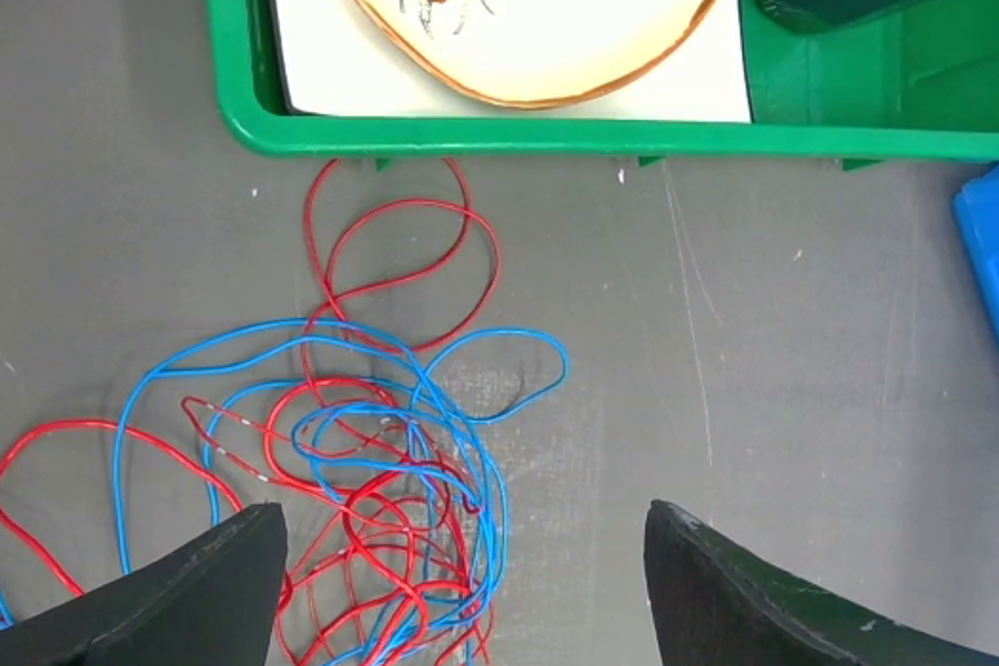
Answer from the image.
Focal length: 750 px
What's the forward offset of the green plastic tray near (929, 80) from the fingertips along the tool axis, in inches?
11.8in in the pointing direction.
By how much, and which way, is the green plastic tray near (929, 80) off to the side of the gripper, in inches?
It's 9.5in to the right.
